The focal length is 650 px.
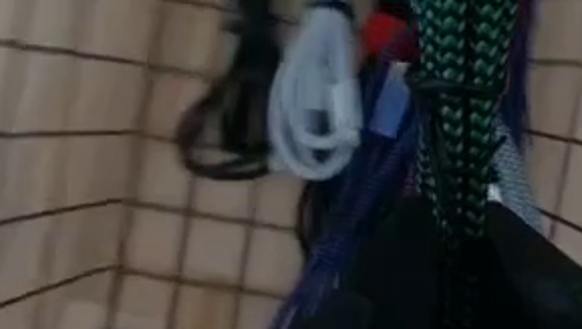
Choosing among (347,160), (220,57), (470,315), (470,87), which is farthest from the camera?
(220,57)

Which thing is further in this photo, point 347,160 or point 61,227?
point 61,227

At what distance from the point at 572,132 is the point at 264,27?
0.134m

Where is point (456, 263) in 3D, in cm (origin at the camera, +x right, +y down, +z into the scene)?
(2.3, 1.4, 9.0)

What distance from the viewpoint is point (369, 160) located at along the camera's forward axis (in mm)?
242

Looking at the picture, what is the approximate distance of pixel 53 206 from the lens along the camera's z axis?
0.291 metres

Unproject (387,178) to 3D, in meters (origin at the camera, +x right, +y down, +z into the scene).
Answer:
(0.036, 0.005, 0.241)

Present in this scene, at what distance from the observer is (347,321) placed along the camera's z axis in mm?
67

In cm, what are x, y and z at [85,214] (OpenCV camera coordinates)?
(-8.3, 2.0, 28.9)

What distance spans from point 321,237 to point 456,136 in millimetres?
188

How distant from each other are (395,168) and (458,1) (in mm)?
172

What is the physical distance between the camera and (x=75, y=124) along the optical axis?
28.6 centimetres

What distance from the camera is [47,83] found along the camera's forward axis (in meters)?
0.285

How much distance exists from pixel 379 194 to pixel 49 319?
0.152m

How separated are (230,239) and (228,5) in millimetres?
97

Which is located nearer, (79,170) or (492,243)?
(492,243)

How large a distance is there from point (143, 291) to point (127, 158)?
56mm

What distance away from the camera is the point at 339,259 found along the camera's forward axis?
9.98 inches

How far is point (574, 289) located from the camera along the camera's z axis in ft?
0.230

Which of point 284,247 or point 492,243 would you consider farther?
point 284,247

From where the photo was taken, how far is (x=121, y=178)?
11.24 inches

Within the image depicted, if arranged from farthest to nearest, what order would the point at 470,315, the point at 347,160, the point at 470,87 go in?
the point at 347,160 → the point at 470,315 → the point at 470,87

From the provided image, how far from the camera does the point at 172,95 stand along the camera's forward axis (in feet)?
0.919
